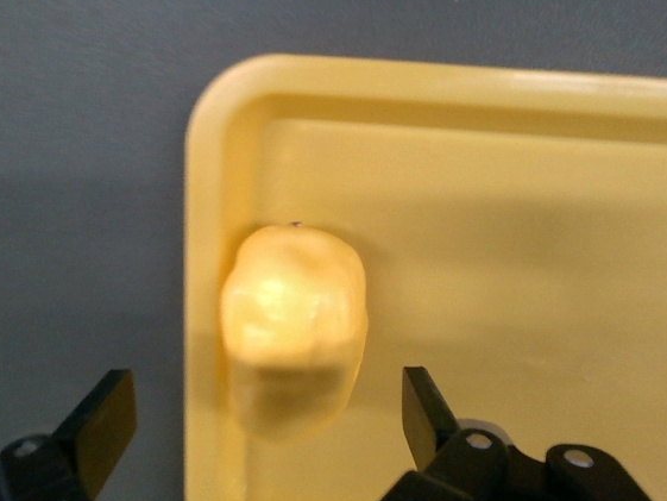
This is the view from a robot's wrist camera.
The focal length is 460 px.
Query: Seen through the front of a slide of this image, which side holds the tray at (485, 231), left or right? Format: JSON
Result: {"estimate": "right"}
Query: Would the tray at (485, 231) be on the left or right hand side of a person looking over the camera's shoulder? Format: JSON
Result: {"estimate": "right"}
